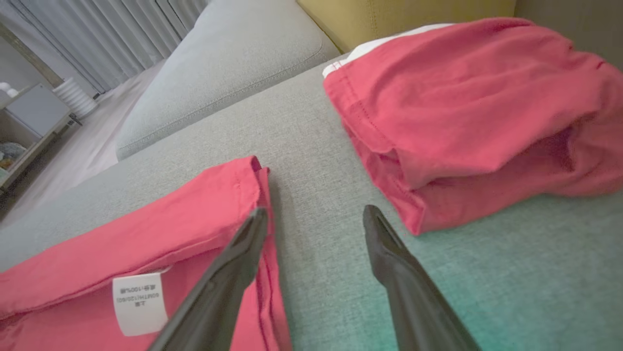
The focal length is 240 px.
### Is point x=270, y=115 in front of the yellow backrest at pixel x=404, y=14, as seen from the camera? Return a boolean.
true

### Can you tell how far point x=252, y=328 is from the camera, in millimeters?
approximately 112mm

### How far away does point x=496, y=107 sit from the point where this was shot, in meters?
approximately 0.110m

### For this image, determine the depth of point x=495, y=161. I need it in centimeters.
approximately 10.2cm

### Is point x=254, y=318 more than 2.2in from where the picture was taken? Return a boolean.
true

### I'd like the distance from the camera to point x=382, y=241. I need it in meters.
approximately 0.083m

